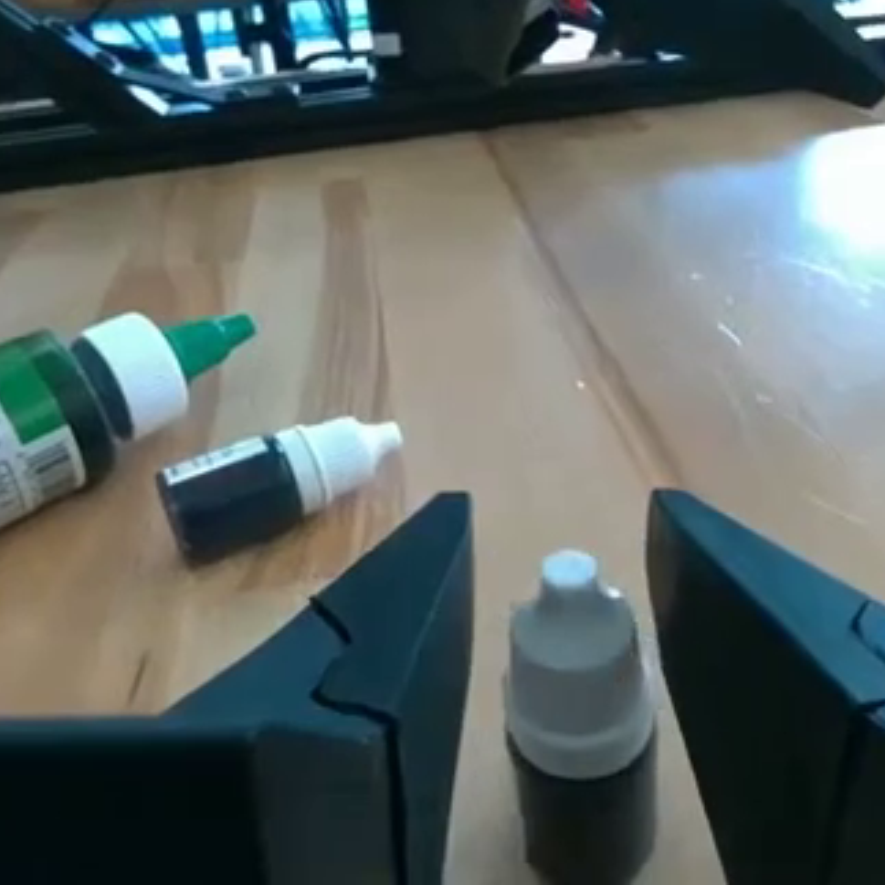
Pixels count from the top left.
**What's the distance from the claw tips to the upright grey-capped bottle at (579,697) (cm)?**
~2.0 cm

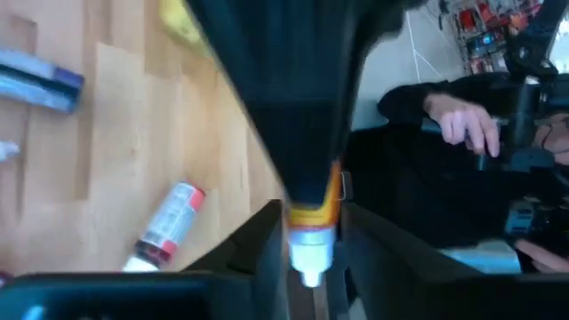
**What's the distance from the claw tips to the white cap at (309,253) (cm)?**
~1.6 cm

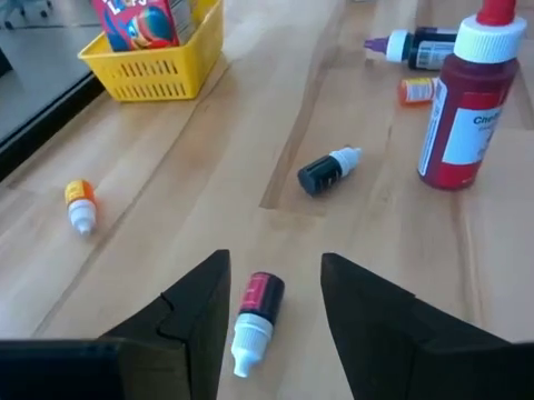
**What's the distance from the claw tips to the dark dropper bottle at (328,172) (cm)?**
~13.0 cm

